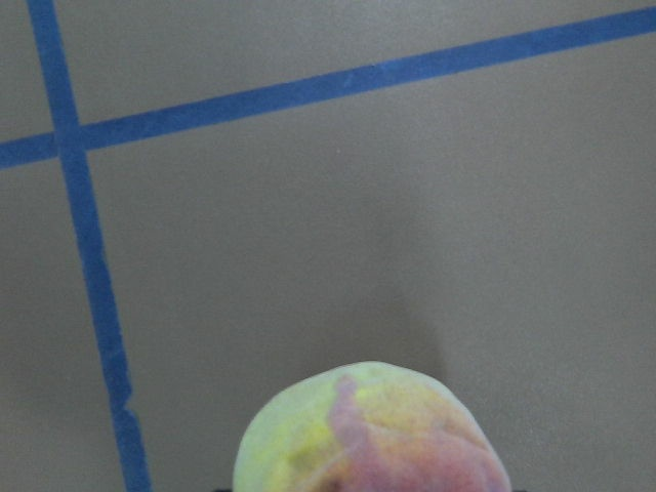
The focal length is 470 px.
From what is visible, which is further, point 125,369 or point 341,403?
point 125,369

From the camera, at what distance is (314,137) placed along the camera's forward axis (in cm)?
18.5

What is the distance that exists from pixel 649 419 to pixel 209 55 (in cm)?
22.4

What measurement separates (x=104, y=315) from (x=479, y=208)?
0.152 metres

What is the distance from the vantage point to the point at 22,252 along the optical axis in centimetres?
18.1

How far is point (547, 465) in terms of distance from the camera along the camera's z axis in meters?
0.185

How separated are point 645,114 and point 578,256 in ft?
0.207

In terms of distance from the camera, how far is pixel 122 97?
7.20 inches

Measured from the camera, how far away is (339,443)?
12.5 cm

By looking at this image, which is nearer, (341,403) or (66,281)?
(341,403)

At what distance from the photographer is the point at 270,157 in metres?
0.184

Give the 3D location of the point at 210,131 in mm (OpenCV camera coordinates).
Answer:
(-46, -44, 184)

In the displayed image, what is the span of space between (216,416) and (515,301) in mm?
124

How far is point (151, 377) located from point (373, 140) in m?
0.126

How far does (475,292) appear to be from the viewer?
0.185 m

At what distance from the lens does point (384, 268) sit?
185 millimetres

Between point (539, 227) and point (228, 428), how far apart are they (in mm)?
145

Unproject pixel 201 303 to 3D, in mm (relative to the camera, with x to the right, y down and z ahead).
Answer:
(-49, 23, 183)

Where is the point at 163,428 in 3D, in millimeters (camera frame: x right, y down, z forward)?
(-64, 71, 182)

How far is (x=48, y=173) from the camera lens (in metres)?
0.182
